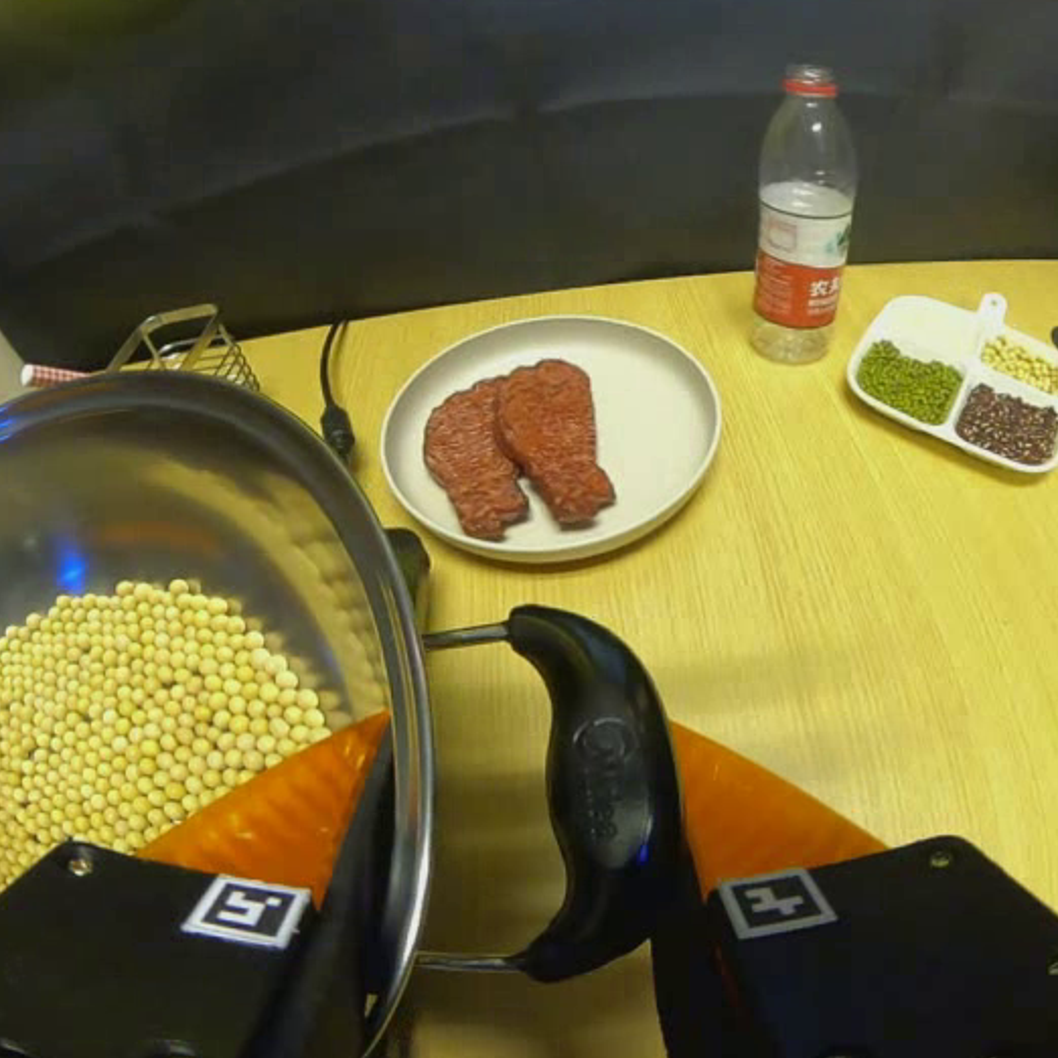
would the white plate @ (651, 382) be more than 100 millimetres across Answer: Yes.
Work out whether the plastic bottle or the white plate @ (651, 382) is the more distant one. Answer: white plate
